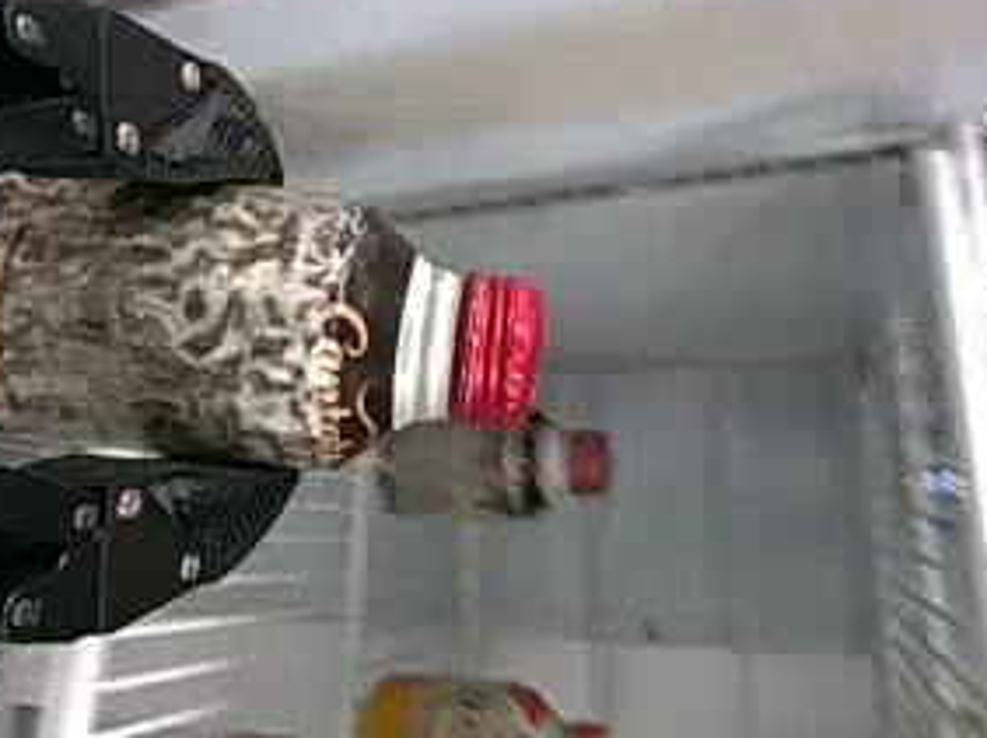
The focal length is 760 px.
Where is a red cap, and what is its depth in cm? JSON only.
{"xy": [502, 320], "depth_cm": 15.2}
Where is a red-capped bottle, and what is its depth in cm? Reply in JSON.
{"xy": [225, 320], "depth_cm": 13.7}
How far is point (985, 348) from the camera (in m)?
0.18
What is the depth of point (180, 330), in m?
0.14
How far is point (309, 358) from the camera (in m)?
0.14
